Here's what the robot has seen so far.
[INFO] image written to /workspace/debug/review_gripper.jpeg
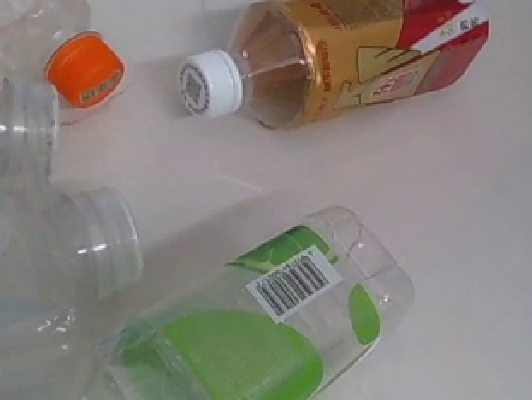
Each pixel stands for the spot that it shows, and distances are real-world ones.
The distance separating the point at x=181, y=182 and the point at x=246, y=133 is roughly 50 millimeters.
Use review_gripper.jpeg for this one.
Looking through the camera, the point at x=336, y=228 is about 260 millimeters away.
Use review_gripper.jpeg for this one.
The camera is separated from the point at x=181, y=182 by 322 millimeters.
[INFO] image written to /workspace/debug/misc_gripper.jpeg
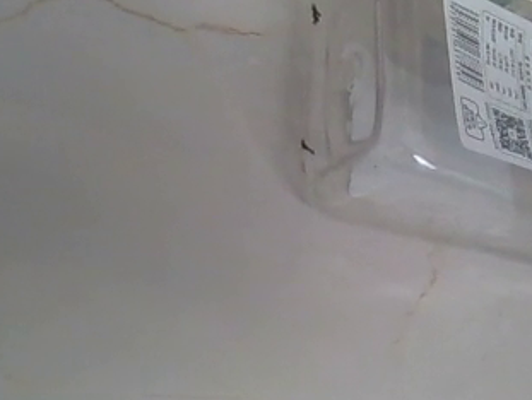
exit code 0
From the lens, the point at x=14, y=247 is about 173 millimeters away.
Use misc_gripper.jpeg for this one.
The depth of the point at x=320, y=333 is 212 millimeters.
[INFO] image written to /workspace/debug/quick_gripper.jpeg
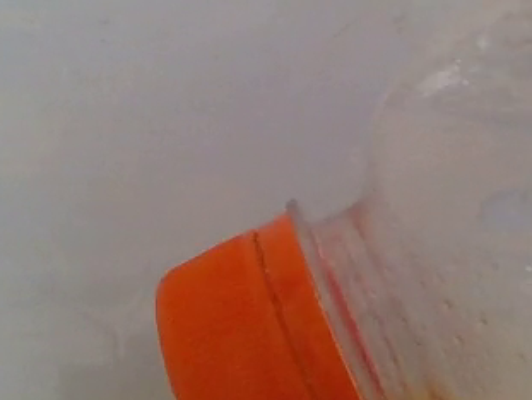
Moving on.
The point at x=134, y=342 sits 102 millimeters from the camera.
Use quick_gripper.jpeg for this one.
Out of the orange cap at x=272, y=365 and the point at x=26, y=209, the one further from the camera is the point at x=26, y=209.
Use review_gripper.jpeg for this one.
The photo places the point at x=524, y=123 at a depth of 431 millimeters.
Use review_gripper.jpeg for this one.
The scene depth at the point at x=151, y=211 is 307 millimeters.
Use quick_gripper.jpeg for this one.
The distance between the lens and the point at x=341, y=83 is 118 millimeters.
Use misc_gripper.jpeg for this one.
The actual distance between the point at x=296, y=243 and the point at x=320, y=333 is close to 30 millimeters.
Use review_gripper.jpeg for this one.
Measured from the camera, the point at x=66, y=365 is 257 millimeters away.
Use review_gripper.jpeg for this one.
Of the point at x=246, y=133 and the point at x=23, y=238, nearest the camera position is the point at x=23, y=238.
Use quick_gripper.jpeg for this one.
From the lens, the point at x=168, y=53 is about 115 millimeters away.
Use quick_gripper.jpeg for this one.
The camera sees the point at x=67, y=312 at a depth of 102 millimeters.
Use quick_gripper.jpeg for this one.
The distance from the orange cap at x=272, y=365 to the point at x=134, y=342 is 43 millimeters.
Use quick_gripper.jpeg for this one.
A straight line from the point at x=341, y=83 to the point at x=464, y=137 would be 23 millimeters long.
